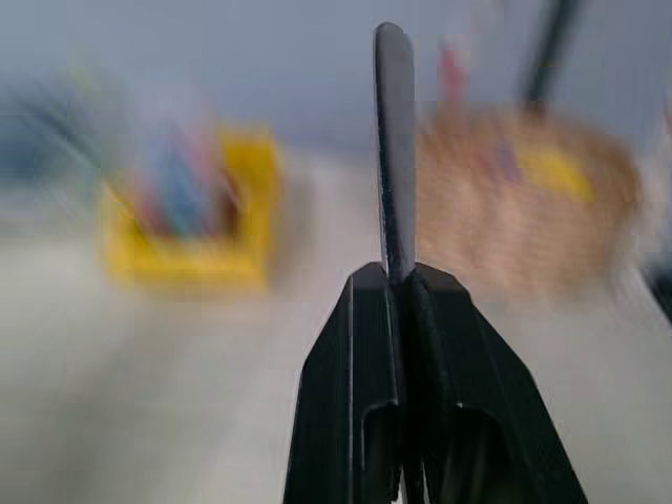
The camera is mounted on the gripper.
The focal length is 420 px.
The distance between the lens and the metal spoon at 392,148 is 10cm.
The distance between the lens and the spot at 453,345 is 6cm.
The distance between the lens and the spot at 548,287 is 35cm.
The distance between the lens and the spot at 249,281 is 35cm.
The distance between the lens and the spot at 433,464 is 6cm.
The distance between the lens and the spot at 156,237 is 33cm.
